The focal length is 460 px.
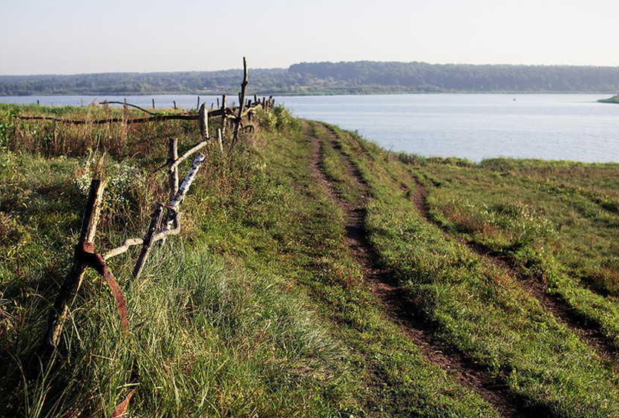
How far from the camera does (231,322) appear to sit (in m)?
4.32

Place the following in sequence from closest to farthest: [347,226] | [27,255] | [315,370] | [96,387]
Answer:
1. [96,387]
2. [315,370]
3. [27,255]
4. [347,226]

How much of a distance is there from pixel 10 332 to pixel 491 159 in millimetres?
34386

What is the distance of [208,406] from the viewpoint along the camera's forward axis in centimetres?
297

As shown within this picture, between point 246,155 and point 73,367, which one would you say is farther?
point 246,155

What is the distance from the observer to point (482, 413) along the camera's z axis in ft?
14.2

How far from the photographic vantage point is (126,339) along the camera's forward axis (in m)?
2.91

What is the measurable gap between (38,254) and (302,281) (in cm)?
346

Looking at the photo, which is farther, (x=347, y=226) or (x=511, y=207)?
(x=511, y=207)

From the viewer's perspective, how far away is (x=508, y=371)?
528cm

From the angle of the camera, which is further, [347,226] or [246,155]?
[246,155]

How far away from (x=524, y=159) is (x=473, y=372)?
3252cm

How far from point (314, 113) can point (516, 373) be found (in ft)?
224

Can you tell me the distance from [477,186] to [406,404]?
1865 centimetres

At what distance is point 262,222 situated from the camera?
885 centimetres

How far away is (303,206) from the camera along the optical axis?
10.7 m

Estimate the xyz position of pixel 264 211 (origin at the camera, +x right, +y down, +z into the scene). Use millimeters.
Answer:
(-930, 47, 9367)

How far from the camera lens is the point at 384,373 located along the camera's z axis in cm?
469

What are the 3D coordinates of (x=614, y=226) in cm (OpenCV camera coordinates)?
(1014, 60, 1566)

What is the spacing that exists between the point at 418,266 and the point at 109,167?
6.03 metres

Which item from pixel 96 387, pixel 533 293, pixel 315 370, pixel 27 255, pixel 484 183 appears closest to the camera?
pixel 96 387

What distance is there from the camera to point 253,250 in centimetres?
755

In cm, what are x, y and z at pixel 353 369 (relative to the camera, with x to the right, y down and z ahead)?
(44, 161, 459)
